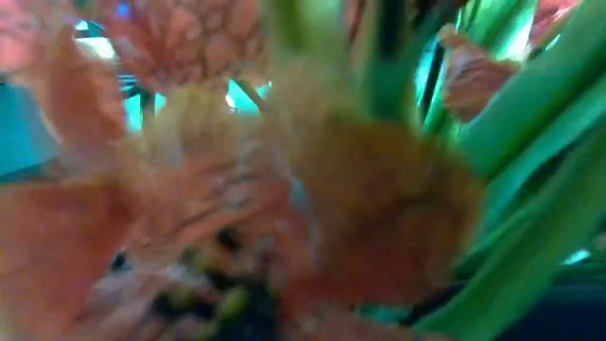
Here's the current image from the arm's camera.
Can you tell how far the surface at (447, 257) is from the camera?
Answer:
2.5 inches
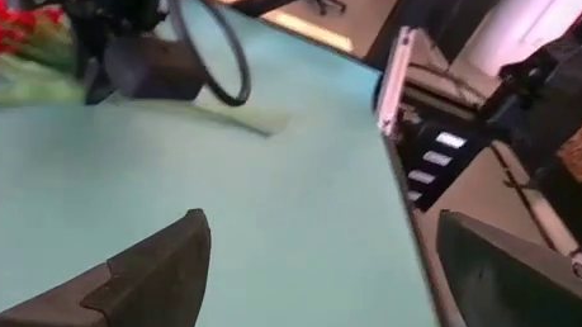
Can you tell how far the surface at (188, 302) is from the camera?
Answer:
3.5 inches
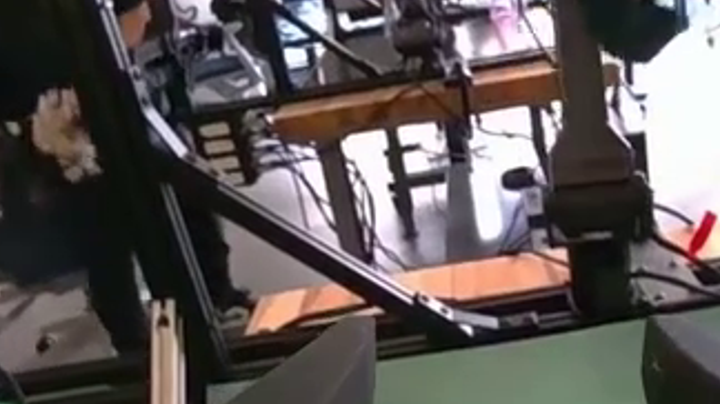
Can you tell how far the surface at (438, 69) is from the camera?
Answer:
66.4 inches
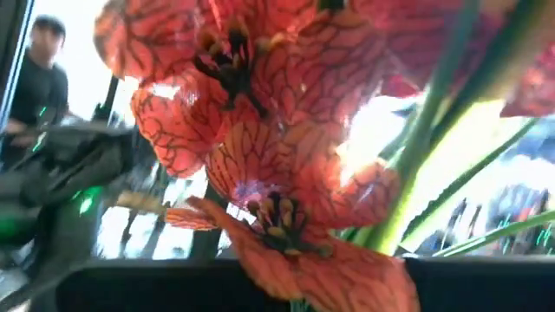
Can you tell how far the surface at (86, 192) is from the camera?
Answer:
10.8 inches
